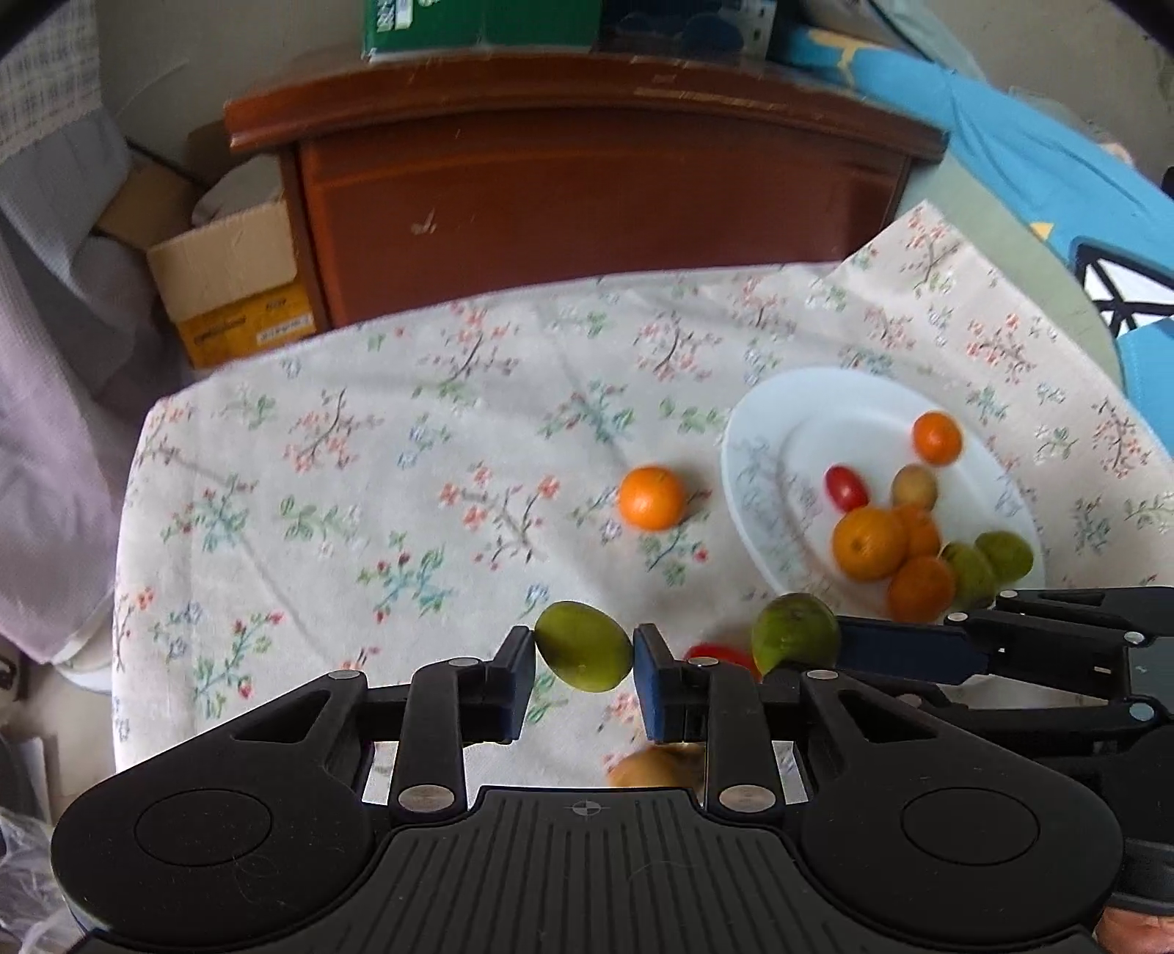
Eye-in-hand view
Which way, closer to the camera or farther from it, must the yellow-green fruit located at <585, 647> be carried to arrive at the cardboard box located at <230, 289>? farther
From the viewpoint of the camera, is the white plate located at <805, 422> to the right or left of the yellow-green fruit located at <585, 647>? right
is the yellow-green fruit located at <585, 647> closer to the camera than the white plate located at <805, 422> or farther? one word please closer
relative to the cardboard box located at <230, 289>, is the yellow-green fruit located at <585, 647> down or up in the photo down
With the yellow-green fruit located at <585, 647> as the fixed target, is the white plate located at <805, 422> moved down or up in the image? down
